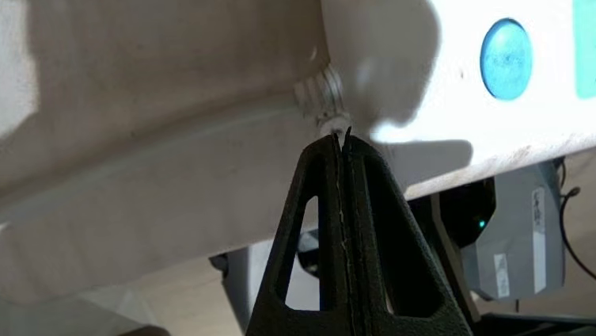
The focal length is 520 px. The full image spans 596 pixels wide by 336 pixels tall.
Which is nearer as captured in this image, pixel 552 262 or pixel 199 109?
pixel 199 109

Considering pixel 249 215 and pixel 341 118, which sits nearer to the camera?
pixel 341 118

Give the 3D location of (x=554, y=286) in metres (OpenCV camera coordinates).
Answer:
(0.442, 0.205, 0.880)

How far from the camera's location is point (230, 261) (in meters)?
0.79

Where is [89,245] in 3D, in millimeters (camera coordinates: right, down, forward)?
(-65, 24, 158)

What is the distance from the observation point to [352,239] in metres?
0.10

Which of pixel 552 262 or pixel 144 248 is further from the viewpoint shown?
pixel 552 262

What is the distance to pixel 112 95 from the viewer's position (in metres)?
0.14

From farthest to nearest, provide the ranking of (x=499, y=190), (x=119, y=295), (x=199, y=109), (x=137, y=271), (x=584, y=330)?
(x=119, y=295) > (x=499, y=190) > (x=584, y=330) > (x=137, y=271) > (x=199, y=109)

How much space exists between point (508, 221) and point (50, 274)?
2.516 feet

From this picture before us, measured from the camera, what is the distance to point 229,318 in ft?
3.69

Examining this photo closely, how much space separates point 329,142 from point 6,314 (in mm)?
1130

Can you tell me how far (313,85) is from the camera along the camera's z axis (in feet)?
0.44

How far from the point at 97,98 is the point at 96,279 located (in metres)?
0.06

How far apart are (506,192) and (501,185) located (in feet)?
0.04

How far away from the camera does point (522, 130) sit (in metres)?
0.14

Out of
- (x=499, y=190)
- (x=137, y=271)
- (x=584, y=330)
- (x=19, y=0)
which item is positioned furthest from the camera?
(x=499, y=190)

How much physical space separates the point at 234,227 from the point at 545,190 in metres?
0.74

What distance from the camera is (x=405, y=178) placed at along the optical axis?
14.2 cm

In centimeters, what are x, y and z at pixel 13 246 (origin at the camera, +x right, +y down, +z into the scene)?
(-8.5, 2.4, 15.2)

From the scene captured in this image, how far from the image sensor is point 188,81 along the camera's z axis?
14.0cm

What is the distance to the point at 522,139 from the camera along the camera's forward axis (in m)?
0.14
